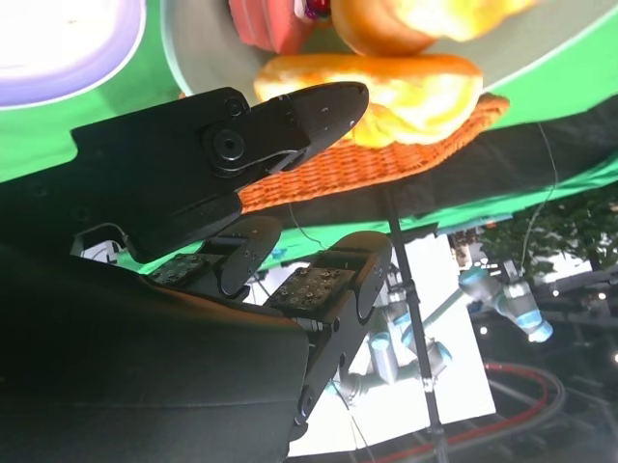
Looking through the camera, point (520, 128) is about 95.7 cm away.
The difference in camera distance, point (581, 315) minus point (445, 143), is 431.5 cm.
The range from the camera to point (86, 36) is 22.2 cm.
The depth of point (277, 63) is 16.3 cm.
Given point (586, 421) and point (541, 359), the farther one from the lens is point (541, 359).
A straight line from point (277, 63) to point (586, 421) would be 515.1 cm long.
